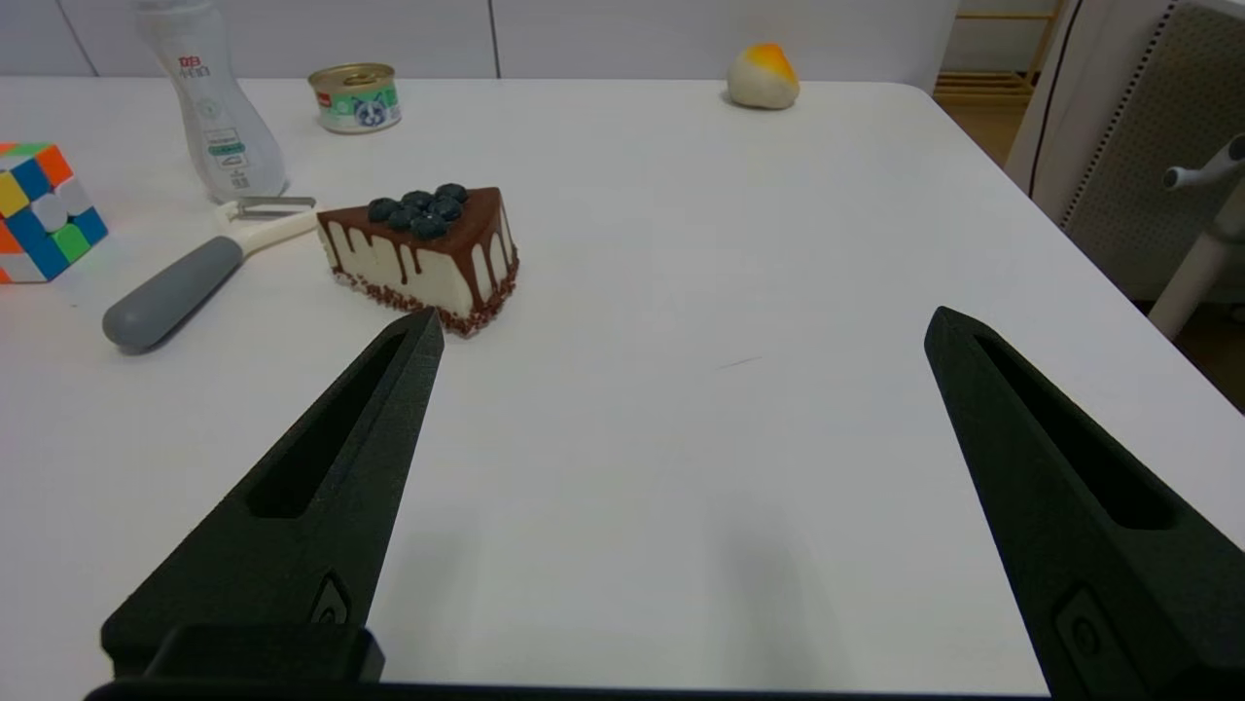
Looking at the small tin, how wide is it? 6.5 centimeters or so.
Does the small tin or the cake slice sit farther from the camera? The small tin sits farther back.
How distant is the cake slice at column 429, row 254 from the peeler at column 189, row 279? Roughly 14.8 centimeters.
